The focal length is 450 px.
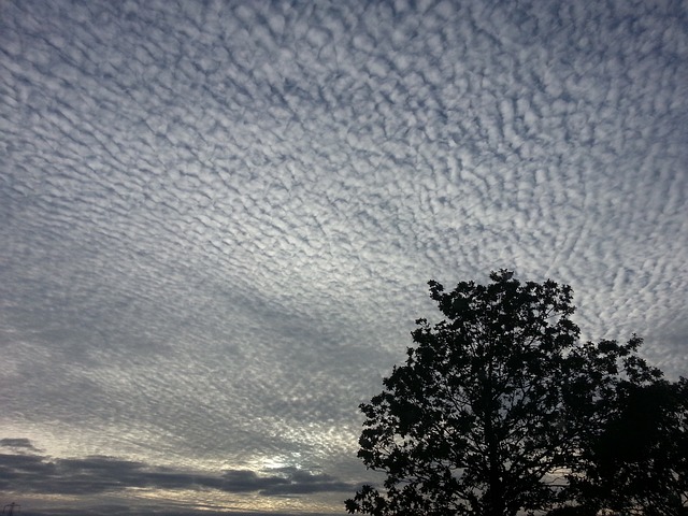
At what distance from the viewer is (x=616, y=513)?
72.1ft

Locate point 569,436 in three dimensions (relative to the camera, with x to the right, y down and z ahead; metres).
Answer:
(9.62, 7.64, 19.08)

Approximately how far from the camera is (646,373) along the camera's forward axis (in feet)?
66.8

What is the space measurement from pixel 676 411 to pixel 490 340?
12398 millimetres

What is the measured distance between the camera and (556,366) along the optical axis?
65.0 feet

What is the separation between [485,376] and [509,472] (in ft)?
13.2

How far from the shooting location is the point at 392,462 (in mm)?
19797

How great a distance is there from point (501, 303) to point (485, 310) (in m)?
0.80

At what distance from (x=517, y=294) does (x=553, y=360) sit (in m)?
3.29

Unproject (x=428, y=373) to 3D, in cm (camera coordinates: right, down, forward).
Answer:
(392, 536, 2073)

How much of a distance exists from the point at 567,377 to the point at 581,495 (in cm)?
488

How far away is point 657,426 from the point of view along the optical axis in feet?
68.9

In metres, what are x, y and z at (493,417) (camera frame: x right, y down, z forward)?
(6.59, 7.02, 19.64)

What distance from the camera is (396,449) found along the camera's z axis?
20109 mm

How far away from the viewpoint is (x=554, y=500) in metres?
19.1

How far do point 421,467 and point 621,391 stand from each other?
9461 millimetres

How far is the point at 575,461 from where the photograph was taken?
62.5 ft

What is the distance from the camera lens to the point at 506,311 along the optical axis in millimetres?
20766
